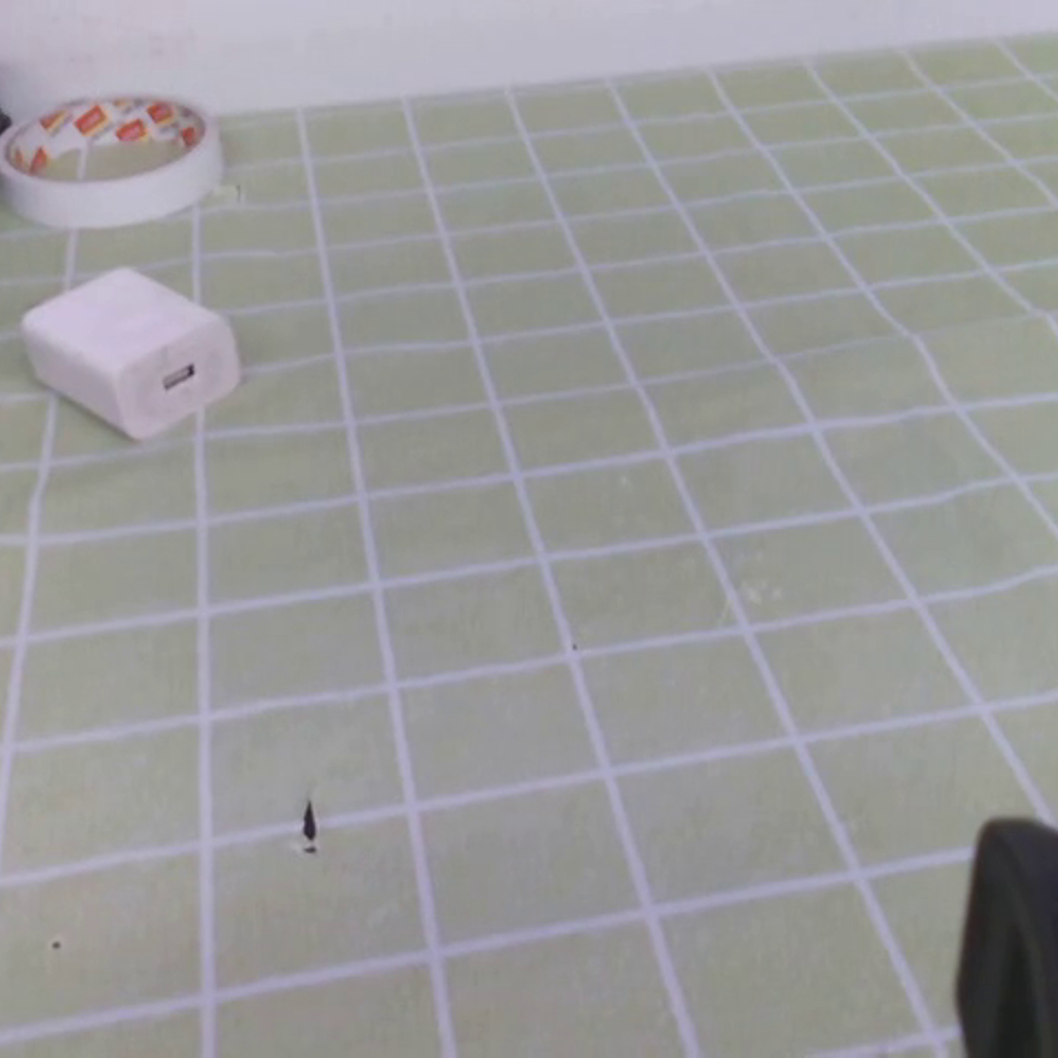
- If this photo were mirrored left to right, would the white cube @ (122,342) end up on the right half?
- yes
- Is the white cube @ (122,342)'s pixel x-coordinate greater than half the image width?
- no
